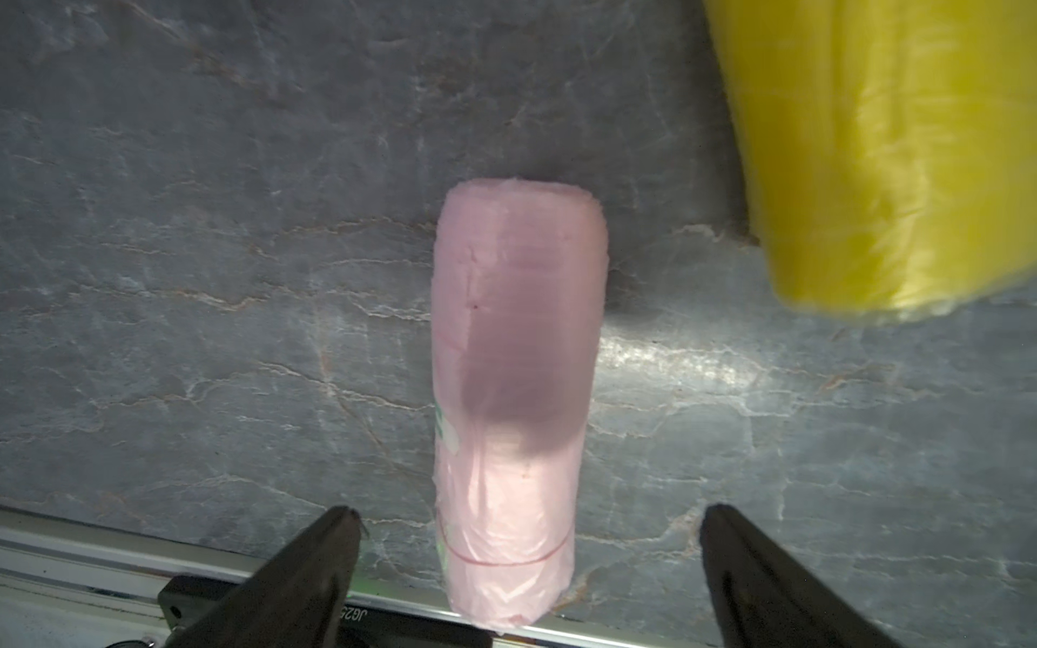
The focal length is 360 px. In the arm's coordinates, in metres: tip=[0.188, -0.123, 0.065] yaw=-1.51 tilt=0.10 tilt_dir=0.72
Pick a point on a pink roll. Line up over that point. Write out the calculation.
Pink roll: pixel (517, 392)
Where the gripper would land: (524, 488)
Offset right in the picture: about -0.002 m
Offset up in the picture: about 0.031 m
Picture right, in the arm's axes = (cos(yaw), sin(yaw)) = (cos(-1.51), sin(-1.51)) = (0.061, -0.998)
Picture up, in the arm's axes = (-sin(yaw), cos(yaw)) = (0.998, 0.061)
Move = offset right * picture right + offset up * picture up = -0.002 * (0.061, -0.998) + 0.031 * (0.998, 0.061) = (0.031, 0.004) m
Target = tip + move = (0.188, -0.123) + (0.031, 0.004) = (0.219, -0.119) m
Distance to move = sqrt(0.031^2 + 0.004^2) = 0.031 m
Lined up already (within 0.02 m)? 0.031 >= 0.02, so no
